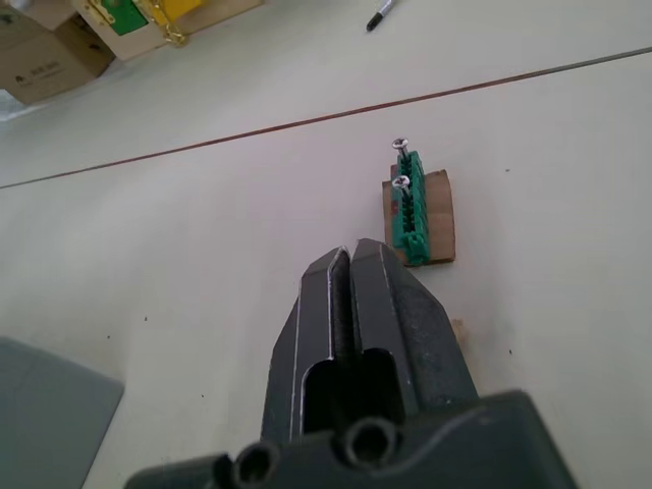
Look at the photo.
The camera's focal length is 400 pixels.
Q1. Tell me the distance from the viewpoint to point (523, 404). I need it in inches. No need to be exact. Number only.
A1. 2

Q2. closer one? point (386, 328) / point (396, 223)
A2. point (386, 328)

Q3. What depth does the camera see point (450, 216) at? I need it in inches. No need to be exact. Number only.
A3. 5

Q4. Please give distance of point (396, 223) from point (386, 328). I need it in inches. No need to be exact. Number only.
A4. 3

Q5. What's the straight distance from point (523, 404) over to point (122, 344)? I need it in inches. No need to be exact. Number only.
A5. 7

Q6. Compared to point (604, 304), how much farther from the lens is point (122, 344)? I need it in inches. No need to be exact. Number only.
A6. 3

Q7. Is the gap between the camera and point (389, 337) smaller than 5 in? (yes/no)
A7. yes

